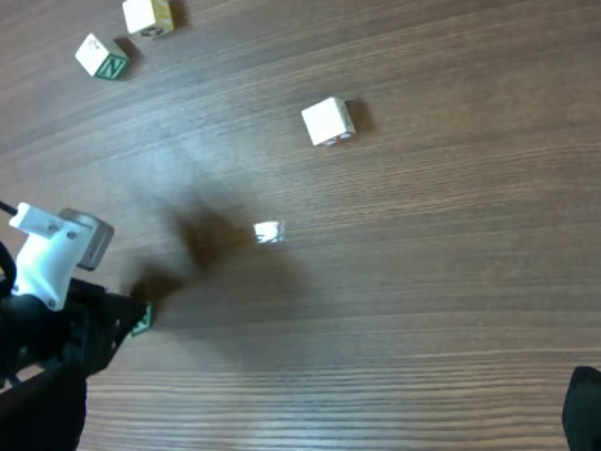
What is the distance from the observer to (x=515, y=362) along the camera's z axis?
39.3 centimetres

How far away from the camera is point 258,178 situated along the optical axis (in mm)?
460

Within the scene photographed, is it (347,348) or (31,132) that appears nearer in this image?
(347,348)

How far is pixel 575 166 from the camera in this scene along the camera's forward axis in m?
0.36

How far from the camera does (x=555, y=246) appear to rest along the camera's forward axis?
0.37 metres

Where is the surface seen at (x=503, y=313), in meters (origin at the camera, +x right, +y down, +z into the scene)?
(0.163, 0.071, 0.392)

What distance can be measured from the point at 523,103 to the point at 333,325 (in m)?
0.24

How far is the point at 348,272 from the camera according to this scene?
436mm

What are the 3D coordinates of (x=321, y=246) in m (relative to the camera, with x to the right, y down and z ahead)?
(0.019, 0.018, 0.443)

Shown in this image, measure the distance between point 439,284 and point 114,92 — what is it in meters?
0.37

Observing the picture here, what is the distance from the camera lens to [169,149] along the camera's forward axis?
0.49 metres

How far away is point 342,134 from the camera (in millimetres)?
401

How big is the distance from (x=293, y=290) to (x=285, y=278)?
0.52 inches

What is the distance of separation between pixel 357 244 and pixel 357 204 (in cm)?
3.5

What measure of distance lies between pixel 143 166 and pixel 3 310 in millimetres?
193

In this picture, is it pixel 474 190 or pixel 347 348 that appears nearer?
pixel 474 190

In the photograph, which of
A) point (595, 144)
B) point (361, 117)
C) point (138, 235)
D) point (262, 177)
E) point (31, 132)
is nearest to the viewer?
point (595, 144)

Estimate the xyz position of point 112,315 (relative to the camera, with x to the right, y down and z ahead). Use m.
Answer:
(-0.159, 0.076, 0.434)

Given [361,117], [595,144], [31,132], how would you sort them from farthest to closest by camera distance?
1. [31,132]
2. [361,117]
3. [595,144]

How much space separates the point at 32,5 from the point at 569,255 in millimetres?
582

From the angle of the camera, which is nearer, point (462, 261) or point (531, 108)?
point (531, 108)

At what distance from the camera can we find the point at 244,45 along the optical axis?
45.2 cm

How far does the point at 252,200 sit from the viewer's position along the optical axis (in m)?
0.46
